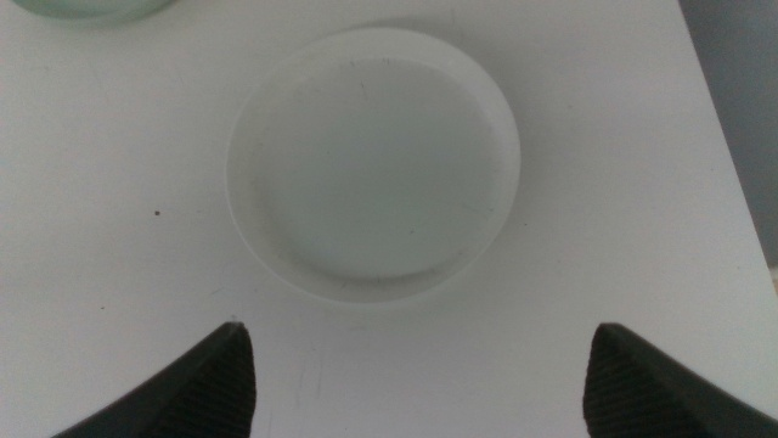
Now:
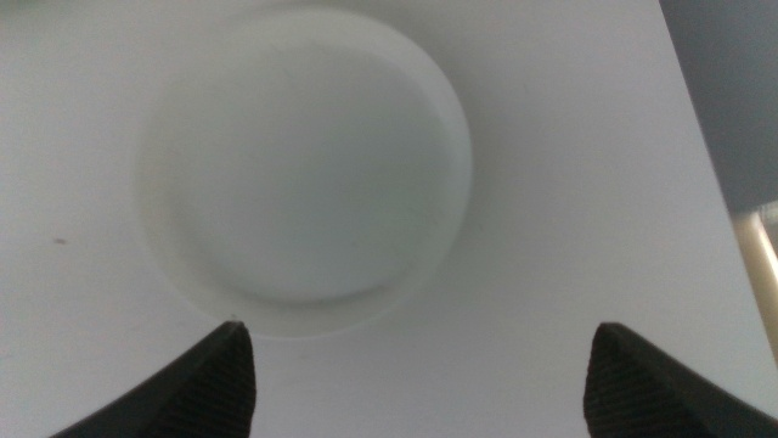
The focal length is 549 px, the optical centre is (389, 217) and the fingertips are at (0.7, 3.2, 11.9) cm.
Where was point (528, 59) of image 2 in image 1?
[575, 80]
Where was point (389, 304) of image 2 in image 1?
[438, 286]
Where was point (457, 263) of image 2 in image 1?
[501, 254]
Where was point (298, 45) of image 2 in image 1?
[372, 60]
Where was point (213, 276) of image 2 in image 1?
[288, 251]
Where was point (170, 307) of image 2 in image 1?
[248, 275]
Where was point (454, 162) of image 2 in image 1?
[504, 165]
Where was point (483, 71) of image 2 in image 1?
[534, 88]
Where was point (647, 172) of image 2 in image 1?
[680, 180]
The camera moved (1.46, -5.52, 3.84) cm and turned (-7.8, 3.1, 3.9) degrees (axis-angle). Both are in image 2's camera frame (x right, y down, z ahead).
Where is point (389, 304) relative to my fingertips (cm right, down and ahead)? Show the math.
Same point in image 1: (438, 286)
Lens distortion: small
Without the rotation = (438, 286) rotated by (7.8, -3.1, -3.9) degrees = (410, 208)
Parallax in y = 208 - 304 = -96 px
Pixels from centre = 208 - 217 = -9 px
Depth = (focal length × move down - pixels from centre × move ahead) / parallax = (549 × (-5.52) - (-9) × 3.84) / (-96) = (-3030.48 - (-34.56)) / (-96) = -2995.92 / (-96) = 31.2 cm
Right of the camera = (x - centre x) × depth / focal length = (389 - 389) × 31.2 / 549 = 0.0 cm
Down from the camera = (y - centre y) × depth / focal length = (304 - 217) × 31.2 / 549 = 4.9 cm
Offset = (right, down, depth) - fingertips = (0.0, 4.9, 31.2) - (0.7, 3.2, 11.9) = (-0.7, 1.7, 19.3) cm
Between the fingers? no
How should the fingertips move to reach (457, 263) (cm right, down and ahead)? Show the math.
Same point in image 1: (501, 254)
Lens distortion: small
Without the rotation = (501, 254) rotated by (7.8, -3.1, -3.9) degrees = (470, 173)
Parallax in y = 173 - 263 = -90 px
Pixels from centre = 173 - 217 = -44 px
Depth = (focal length × move down - pixels from centre × move ahead) / parallax = (549 × (-5.52) - (-44) × 3.84) / (-90) = (-3030.48 - (-168.96)) / (-90) = -2861.52 / (-90) = 31.8 cm
Right of the camera = (x - centre x) × depth / focal length = (457 - 389) × 31.8 / 549 = 3.9 cm
Down from the camera = (y - centre y) × depth / focal length = (263 - 217) × 31.8 / 549 = 2.7 cm
Offset = (right, down, depth) - fingertips = (3.9, 2.7, 31.8) - (0.7, 3.2, 11.9) = (3.2, -0.5, 19.9) cm
Between the fingers? no
